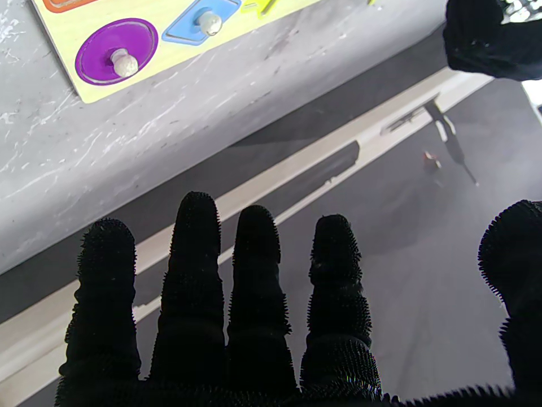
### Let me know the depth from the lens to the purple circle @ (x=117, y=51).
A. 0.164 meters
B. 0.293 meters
A

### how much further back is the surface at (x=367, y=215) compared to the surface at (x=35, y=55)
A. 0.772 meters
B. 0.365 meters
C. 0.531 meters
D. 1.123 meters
C

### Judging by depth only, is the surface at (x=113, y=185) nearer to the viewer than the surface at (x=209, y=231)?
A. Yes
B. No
B

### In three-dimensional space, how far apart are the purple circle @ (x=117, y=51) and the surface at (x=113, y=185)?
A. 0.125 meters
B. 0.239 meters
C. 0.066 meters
B

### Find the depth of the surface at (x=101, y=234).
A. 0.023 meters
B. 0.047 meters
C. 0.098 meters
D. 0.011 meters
C

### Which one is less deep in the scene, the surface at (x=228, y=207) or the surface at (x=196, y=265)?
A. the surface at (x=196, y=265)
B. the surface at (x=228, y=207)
A

